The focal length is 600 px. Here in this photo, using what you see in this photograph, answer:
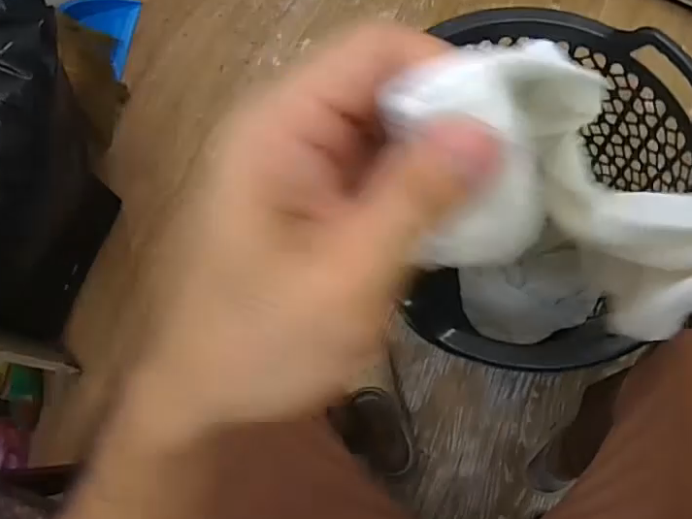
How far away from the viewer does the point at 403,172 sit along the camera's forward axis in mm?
146

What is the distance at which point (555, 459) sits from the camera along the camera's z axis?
0.808 meters

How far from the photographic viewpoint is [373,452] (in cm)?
79.7

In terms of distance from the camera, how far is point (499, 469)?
2.908ft

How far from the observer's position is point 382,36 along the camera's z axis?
5.70 inches

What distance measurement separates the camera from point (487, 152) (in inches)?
5.72

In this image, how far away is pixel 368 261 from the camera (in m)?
0.143

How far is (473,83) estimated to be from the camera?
0.142 meters
